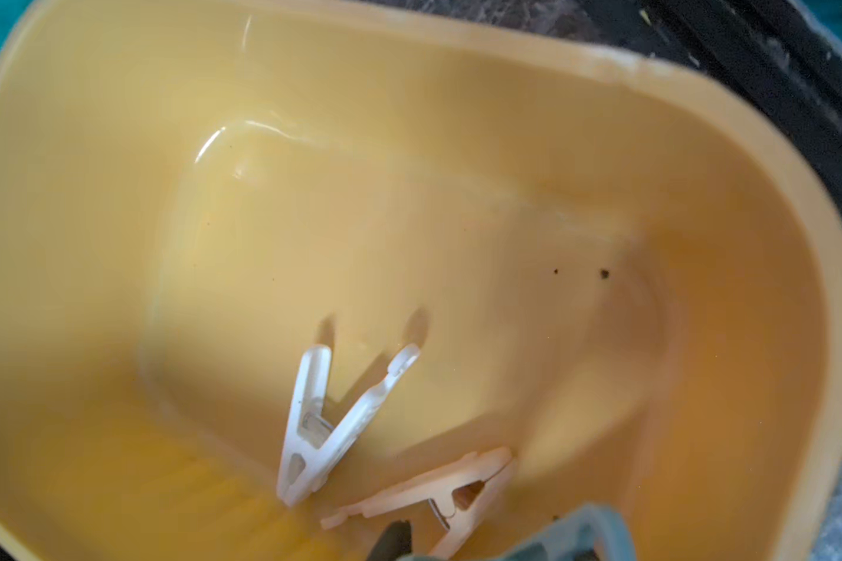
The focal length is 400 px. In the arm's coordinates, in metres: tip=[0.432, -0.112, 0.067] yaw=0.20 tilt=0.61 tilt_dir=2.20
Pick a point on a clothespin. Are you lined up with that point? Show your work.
Clothespin: pixel (462, 486)
Going straight down, the gripper lands at: (477, 537)
Offset right in the image ≈ -0.018 m
Offset up in the image ≈ -0.004 m
Image right, in the arm's axes = (cos(yaw), sin(yaw)) = (cos(0.20), sin(0.20)) = (0.980, 0.199)
Image up, in the arm's axes = (-sin(yaw), cos(yaw)) = (-0.199, 0.980)
Move = offset right × image right + offset up × image up = -0.018 × (0.980, 0.199) + (-0.004) × (-0.199, 0.980) = (-0.017, -0.008) m
New position = tip + move = (0.432, -0.112) + (-0.017, -0.008) = (0.415, -0.120) m
Length of the move = √((-0.017)² + (-0.008)²) = 0.019 m
Lined up (within 0.02 m)? 0.019 < 0.02, so yes
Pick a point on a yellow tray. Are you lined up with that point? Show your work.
Yellow tray: pixel (262, 171)
Going straight down, the gripper lands at: (477, 537)
Offset right in the image ≈ -0.109 m
Offset up in the image ≈ 0.113 m
Image right, in the arm's axes = (cos(yaw), sin(yaw)) = (cos(0.20), sin(0.20)) = (0.980, 0.199)
Image up, in the arm's axes = (-sin(yaw), cos(yaw)) = (-0.199, 0.980)
Move = offset right × image right + offset up × image up = -0.109 × (0.980, 0.199) + 0.113 × (-0.199, 0.980) = (-0.129, 0.089) m
New position = tip + move = (0.432, -0.112) + (-0.129, 0.089) = (0.303, -0.023) m
Length of the move = √((-0.129)² + 0.089²) = 0.157 m
Lined up (within 0.02 m)? 0.157 ≥ 0.02, so no
